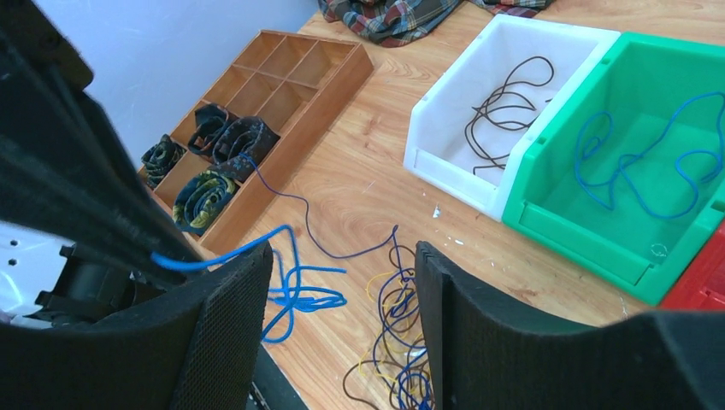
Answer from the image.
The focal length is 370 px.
Would the white plastic bin at (515, 38) have to move rightward in the picture to reach its centre?
No.

If the right half of the photo were blacked out, could you still see the white plastic bin at (515, 38)?
No.

